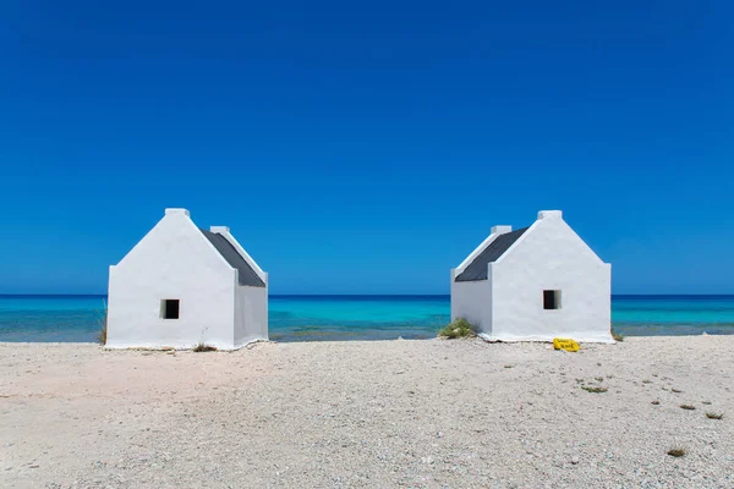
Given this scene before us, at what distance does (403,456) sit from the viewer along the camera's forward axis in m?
7.75

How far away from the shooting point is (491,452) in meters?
7.86

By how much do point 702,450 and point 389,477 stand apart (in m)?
4.56

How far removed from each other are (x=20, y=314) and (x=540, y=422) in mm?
57669

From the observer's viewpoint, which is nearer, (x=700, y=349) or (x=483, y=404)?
(x=483, y=404)

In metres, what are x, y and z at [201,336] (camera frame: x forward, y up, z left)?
(17.92, -2.98, 5.35)

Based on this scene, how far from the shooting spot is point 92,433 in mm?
8812

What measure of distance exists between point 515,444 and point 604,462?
127cm

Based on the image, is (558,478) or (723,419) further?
(723,419)

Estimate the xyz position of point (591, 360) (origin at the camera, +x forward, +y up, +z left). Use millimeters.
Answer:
(15984, -3326, -6458)

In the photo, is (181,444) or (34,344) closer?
(181,444)

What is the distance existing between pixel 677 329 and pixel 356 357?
26052 mm

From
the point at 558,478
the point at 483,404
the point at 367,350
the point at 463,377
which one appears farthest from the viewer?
the point at 367,350

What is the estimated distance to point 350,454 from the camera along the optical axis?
7875 mm

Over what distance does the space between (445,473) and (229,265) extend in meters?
12.5

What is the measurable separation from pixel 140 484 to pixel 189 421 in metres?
2.82

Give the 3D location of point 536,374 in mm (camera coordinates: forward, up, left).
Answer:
(13711, -3215, -4181)

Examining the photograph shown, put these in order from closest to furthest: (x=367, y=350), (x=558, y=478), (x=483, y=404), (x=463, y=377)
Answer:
1. (x=558, y=478)
2. (x=483, y=404)
3. (x=463, y=377)
4. (x=367, y=350)

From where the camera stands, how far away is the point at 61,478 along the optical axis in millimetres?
6895

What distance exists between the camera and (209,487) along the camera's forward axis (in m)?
6.68

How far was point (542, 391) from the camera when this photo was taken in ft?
38.8

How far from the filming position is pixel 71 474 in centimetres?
702

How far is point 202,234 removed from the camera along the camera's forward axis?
18.3 meters
